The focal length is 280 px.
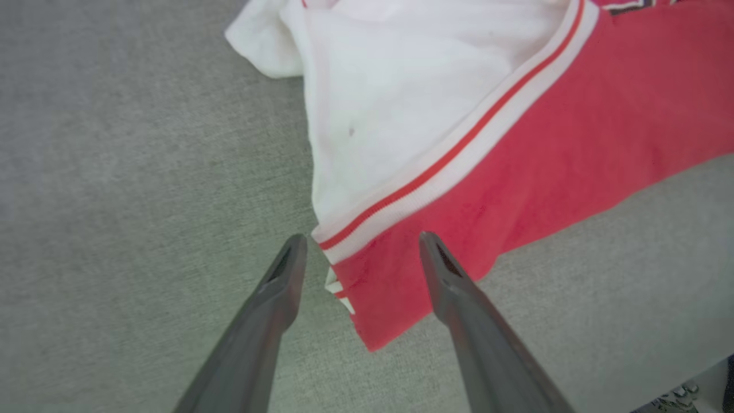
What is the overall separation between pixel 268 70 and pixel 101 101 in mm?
80

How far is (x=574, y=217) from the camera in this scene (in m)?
0.154

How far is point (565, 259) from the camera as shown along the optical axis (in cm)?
15.8

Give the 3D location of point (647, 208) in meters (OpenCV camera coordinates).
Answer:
(0.176, 0.008, 0.166)

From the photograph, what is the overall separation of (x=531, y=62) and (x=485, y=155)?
54 millimetres

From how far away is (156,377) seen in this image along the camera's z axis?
13.1 centimetres

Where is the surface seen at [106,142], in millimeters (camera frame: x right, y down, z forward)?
(-121, -25, 128)

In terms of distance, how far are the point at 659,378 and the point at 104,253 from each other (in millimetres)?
365

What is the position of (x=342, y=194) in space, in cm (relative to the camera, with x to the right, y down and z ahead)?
(-1.0, -0.1, 13.3)

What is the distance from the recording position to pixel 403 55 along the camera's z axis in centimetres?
13.2

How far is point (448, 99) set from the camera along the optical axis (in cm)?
13.7

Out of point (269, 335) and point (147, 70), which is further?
point (147, 70)

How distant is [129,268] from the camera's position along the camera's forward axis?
12.9 cm

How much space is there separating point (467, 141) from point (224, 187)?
0.119 metres

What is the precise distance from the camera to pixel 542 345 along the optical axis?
0.163 m

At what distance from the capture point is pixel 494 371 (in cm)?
5.8

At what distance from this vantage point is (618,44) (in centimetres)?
15.3

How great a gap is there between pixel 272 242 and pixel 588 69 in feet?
0.630

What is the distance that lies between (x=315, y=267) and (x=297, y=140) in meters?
0.062

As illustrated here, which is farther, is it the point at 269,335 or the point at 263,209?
the point at 263,209
